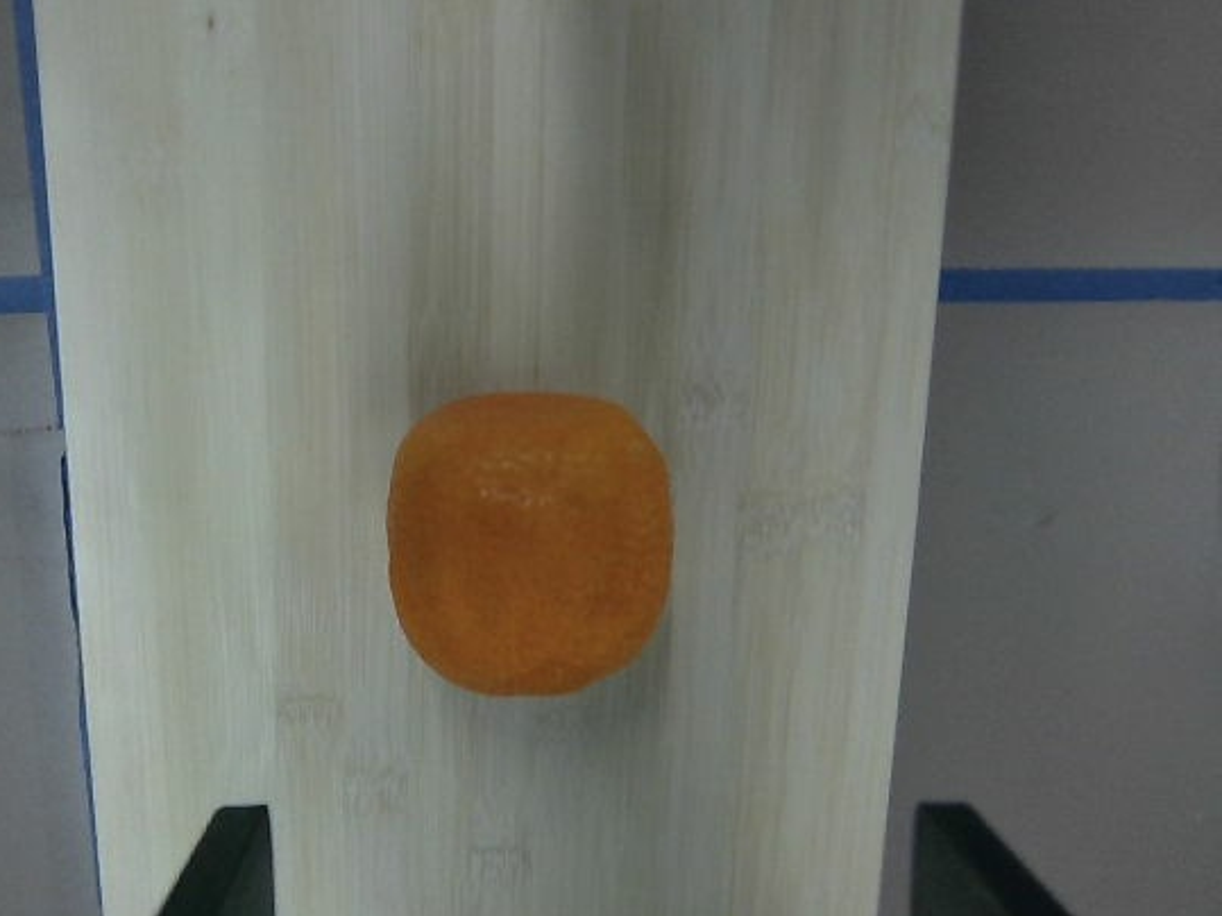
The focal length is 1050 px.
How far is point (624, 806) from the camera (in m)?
0.324
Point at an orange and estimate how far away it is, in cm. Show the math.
Location: (529, 513)
Opposite edges: (388, 544), (672, 544)
Size in the image = 672 - 388 = 284 px
Real size ≈ 6.6 cm
Distance = focal length * real size / size in the image = 1050 * 6.6 / 284 = 24.4 cm
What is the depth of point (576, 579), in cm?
23.3
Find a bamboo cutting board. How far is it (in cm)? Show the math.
Location: (384, 166)
Opposite edges: (71, 451), (919, 451)
Size in the image = 919 - 71 = 848 px
Real size ≈ 24.1 cm
Distance = focal length * real size / size in the image = 1050 * 24.1 / 848 = 29.8 cm
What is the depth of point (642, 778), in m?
0.322
